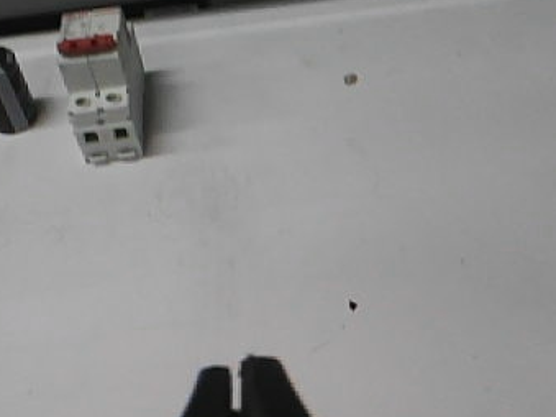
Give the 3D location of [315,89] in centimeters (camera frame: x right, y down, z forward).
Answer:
(2.3, -7.4, 50.2)

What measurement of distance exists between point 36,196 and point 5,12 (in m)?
0.17

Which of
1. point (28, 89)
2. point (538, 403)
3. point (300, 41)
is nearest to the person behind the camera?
point (538, 403)

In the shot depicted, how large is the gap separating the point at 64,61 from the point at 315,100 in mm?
152

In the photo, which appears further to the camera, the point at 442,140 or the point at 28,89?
the point at 28,89

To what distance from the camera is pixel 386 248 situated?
416 mm

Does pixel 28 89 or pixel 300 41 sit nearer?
pixel 28 89

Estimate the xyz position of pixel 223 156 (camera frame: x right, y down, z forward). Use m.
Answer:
(-0.032, -0.030, 0.470)

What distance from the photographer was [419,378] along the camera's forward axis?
1.199 feet

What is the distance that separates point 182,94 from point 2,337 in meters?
0.19

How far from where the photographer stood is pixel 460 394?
35.9 centimetres

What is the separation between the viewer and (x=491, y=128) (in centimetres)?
46.6

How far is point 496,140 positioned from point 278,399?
1.262 feet

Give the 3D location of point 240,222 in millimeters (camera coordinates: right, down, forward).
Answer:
(-20, 8, 436)

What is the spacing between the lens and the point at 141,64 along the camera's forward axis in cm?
50.8

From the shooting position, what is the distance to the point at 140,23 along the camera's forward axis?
56.0 centimetres

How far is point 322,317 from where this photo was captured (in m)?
0.39

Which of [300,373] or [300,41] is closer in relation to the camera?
[300,373]

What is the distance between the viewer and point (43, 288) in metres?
0.42

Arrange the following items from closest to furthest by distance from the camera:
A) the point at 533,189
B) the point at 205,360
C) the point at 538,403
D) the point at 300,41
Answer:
the point at 538,403 → the point at 205,360 → the point at 533,189 → the point at 300,41

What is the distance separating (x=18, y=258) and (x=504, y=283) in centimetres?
25.1

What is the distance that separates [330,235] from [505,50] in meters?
0.18

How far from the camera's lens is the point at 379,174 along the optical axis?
45.0 cm
